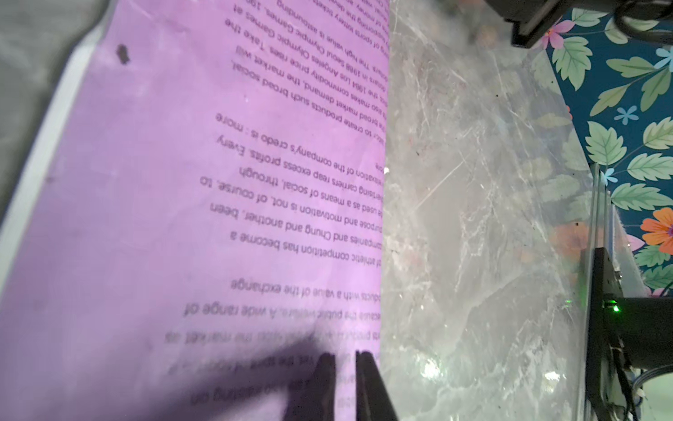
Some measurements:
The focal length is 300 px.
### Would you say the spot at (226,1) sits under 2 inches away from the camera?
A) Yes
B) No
B

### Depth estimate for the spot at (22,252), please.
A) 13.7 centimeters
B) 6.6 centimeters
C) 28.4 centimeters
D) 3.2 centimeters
B

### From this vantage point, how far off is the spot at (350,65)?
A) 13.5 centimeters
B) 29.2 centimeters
A

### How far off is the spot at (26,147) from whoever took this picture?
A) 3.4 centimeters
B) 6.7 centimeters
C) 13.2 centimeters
B

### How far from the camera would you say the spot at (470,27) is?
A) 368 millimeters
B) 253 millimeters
B

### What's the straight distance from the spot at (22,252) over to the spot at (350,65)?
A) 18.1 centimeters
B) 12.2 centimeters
B

